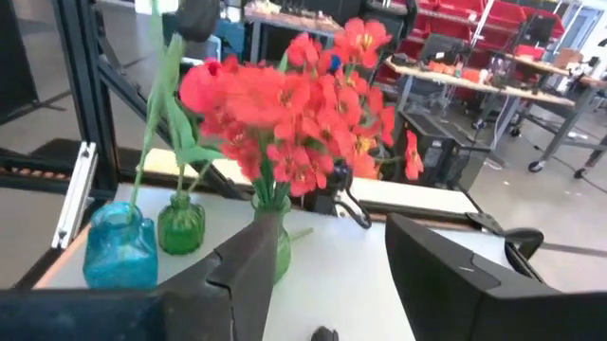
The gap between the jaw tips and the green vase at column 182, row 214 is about 371 mm.
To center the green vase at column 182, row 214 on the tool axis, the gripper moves 183 mm to the left and 151 mm down.
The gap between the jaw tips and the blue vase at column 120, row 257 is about 292 mm.
